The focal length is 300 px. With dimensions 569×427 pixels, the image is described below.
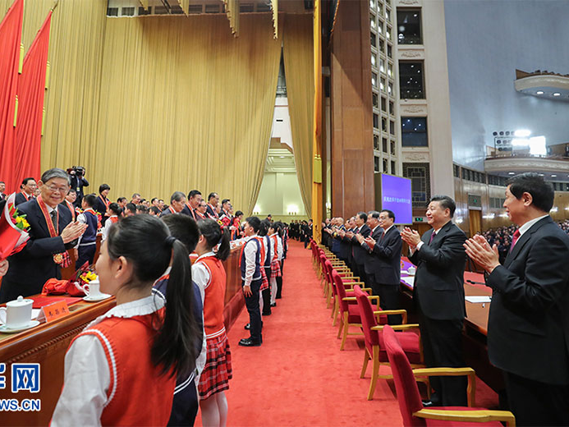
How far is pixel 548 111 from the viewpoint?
47.7 feet

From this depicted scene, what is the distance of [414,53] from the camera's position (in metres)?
11.3

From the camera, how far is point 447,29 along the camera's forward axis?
11.8 meters

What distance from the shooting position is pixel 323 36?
35.9 feet

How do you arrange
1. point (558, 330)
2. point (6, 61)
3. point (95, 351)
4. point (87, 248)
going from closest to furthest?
point (95, 351), point (558, 330), point (87, 248), point (6, 61)

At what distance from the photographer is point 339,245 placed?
7106 mm

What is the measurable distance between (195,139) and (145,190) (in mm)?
2546

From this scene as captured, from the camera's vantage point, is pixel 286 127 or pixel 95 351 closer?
pixel 95 351

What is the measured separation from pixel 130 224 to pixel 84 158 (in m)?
11.2

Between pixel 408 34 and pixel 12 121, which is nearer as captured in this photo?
pixel 12 121

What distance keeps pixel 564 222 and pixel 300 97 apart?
1184 centimetres

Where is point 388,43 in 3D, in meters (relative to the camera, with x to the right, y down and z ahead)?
(3.70, -6.07, 10.98)

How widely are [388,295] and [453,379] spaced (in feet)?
5.04

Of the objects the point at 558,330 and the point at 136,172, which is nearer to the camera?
the point at 558,330

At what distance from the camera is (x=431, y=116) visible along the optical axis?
1116 cm

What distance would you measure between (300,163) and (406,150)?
12.7ft

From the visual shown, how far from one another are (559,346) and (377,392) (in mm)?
1302

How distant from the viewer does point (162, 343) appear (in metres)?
0.64

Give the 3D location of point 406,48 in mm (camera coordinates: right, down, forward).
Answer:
(4439, -6028, 11265)

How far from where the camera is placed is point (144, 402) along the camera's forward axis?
626 millimetres

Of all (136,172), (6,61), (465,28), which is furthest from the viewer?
(465,28)

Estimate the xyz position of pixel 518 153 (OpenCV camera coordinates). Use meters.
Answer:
(10.44, -2.71, 14.09)

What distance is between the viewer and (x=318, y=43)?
782cm
